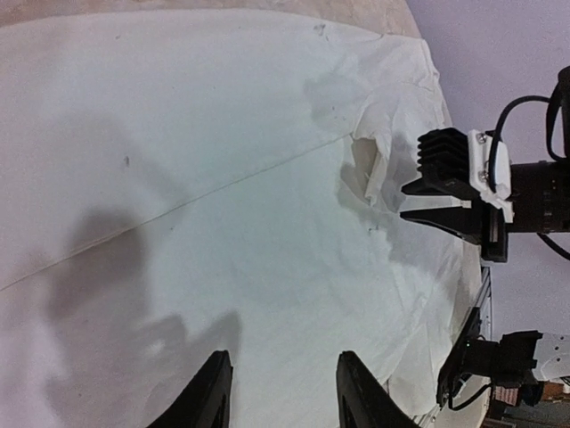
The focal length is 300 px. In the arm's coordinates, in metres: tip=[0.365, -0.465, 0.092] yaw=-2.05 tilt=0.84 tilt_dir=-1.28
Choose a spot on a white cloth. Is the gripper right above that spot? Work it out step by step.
White cloth: at (197, 128)
Where the gripper would land: (188, 314)
Error right in the image ≈ 0.001 m
Error up in the image ≈ 0.108 m
Image right, in the arm's axes = (cos(yaw), sin(yaw)) = (cos(-2.05), sin(-2.05)) = (-0.461, -0.887)
Image up, in the arm's axes = (-sin(yaw), cos(yaw)) = (0.887, -0.461)
Move = error right × image right + error up × image up = 0.001 × (-0.461, -0.887) + 0.108 × (0.887, -0.461) = (0.095, -0.051) m
New position = tip + move = (0.365, -0.465) + (0.095, -0.051) = (0.460, -0.516) m
Distance to move = √(0.095² + (-0.051)²) = 0.108 m
Lined up (within 0.02 m)? 0.108 ≥ 0.02, so no
